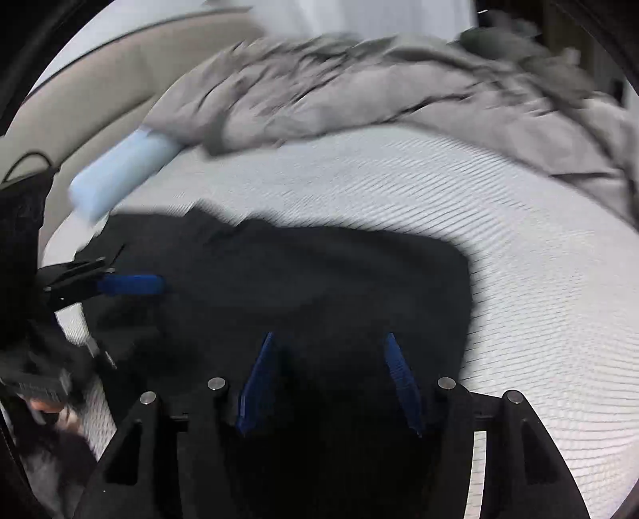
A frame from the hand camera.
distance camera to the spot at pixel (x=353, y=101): 44 cm
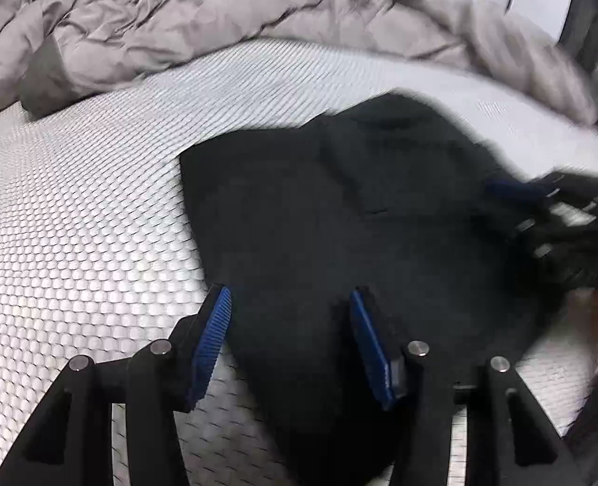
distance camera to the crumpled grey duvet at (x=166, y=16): 41 cm
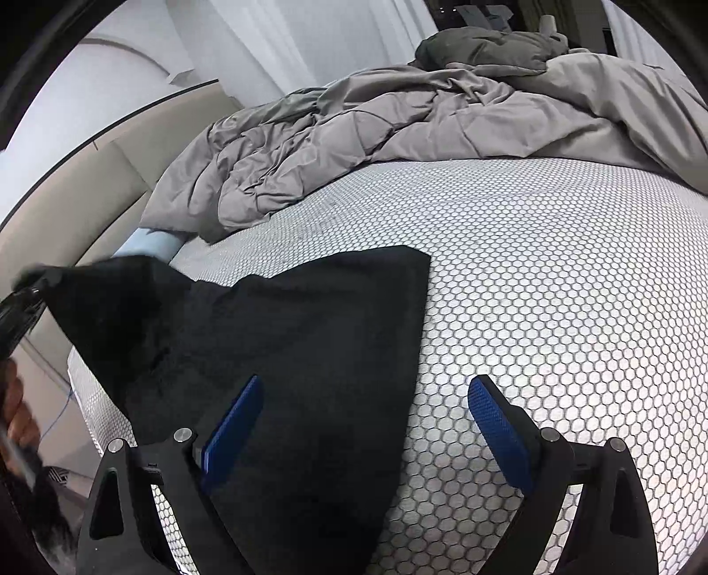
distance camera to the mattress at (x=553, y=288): 20 cm
